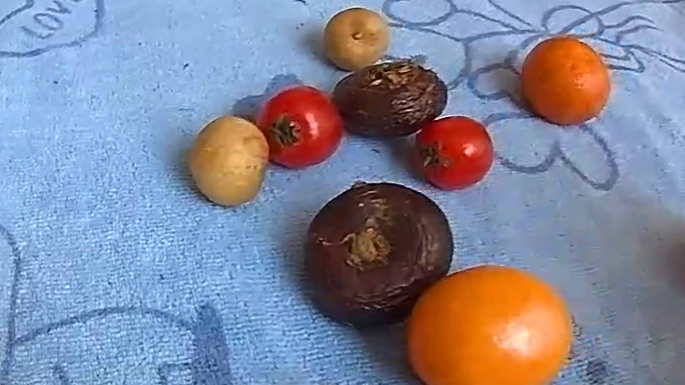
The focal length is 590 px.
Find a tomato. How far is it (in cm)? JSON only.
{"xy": [300, 125], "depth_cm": 18.9}
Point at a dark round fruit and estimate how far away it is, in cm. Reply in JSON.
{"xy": [377, 252], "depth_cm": 15.9}
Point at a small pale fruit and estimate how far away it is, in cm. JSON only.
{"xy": [355, 38], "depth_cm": 22.8}
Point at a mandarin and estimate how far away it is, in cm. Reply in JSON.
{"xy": [564, 79], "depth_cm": 21.7}
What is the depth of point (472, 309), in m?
0.137
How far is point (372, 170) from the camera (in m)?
0.206
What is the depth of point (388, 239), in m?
0.159
